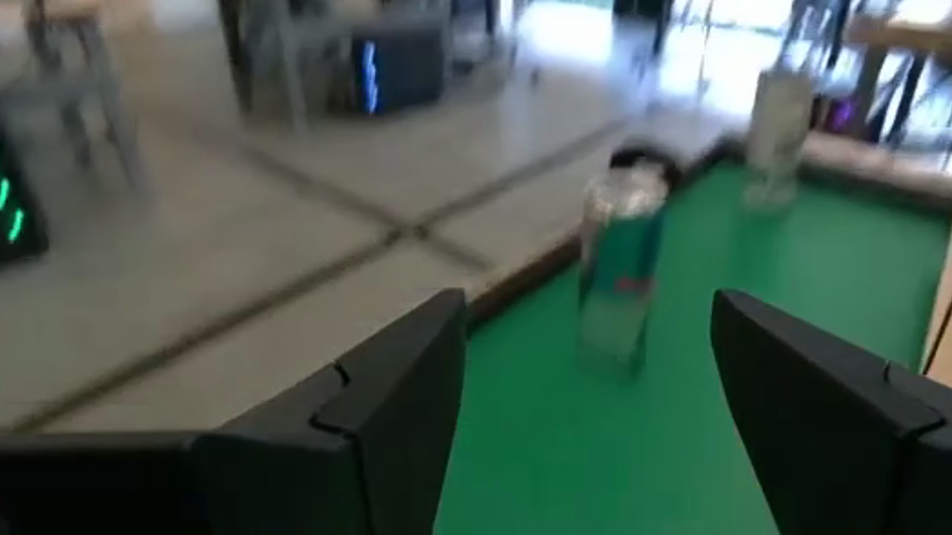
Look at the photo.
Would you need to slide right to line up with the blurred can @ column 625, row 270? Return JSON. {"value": true}
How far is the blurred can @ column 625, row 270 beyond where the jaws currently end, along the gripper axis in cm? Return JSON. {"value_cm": 24.5}
